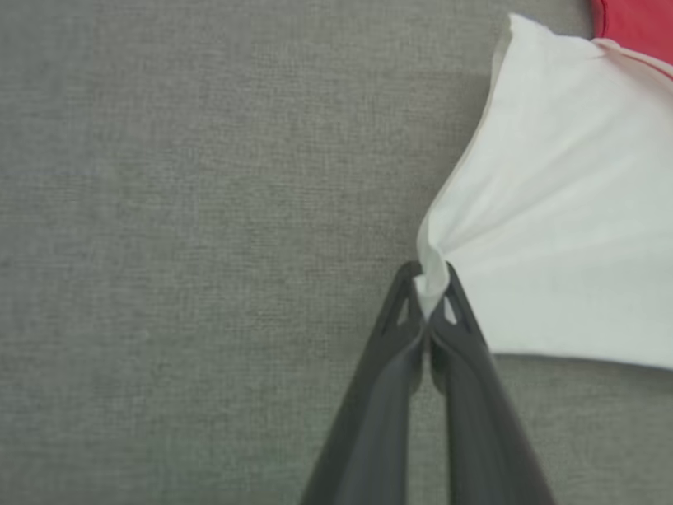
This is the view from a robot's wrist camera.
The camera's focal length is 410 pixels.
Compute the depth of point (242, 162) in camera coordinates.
15.9 centimetres

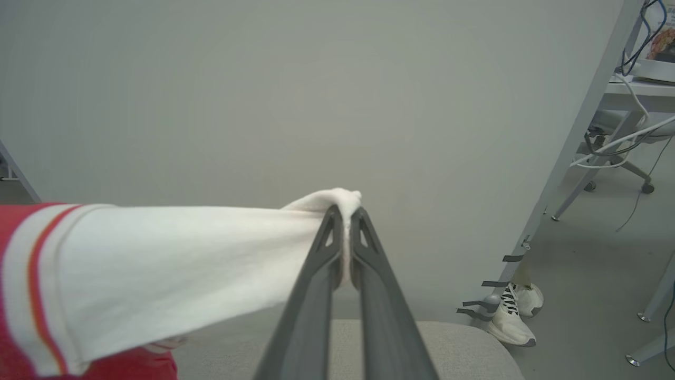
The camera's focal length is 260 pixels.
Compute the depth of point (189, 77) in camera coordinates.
44.3 centimetres

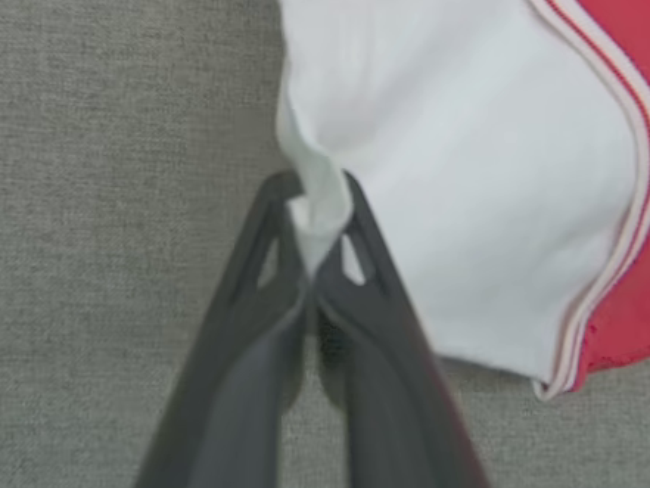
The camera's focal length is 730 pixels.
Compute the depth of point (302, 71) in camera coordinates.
13.7 centimetres

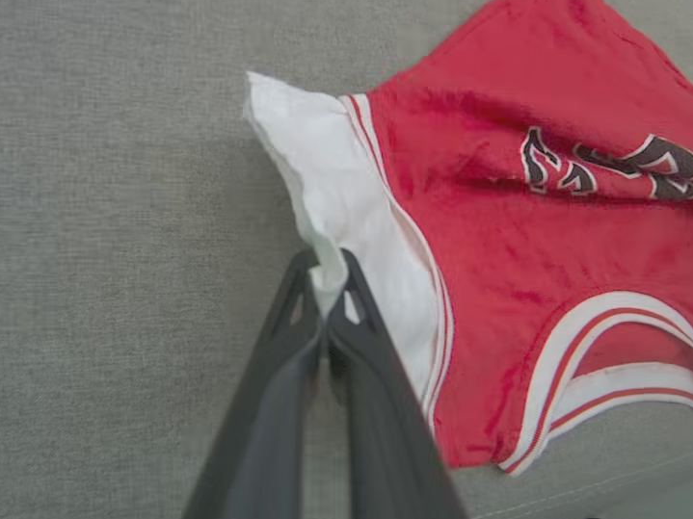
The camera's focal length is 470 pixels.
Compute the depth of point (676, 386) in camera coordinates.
28.6 centimetres

